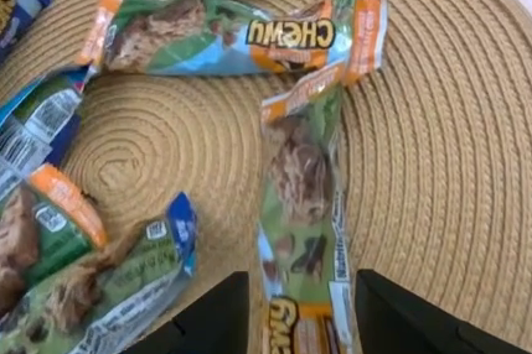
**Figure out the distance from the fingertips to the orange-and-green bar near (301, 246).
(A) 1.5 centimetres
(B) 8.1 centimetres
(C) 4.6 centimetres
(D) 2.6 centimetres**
(D) 2.6 centimetres

